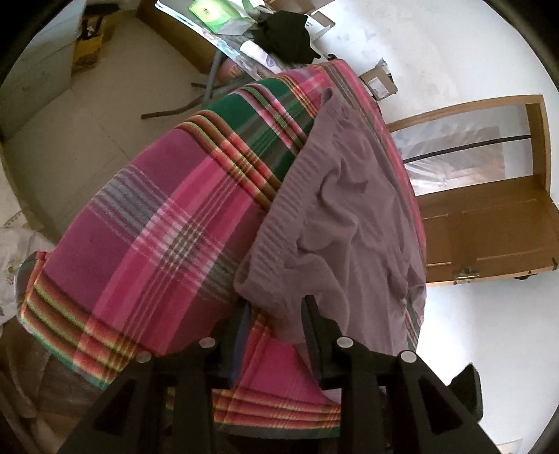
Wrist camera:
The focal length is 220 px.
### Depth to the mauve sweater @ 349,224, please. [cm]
about 18 centimeters

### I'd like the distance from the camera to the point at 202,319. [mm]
about 109 millimeters

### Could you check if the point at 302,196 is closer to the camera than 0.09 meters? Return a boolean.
false

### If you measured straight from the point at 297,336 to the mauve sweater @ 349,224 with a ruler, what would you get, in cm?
about 10 centimeters

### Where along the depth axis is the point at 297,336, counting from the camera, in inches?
about 6 inches

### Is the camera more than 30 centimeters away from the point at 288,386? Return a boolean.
false

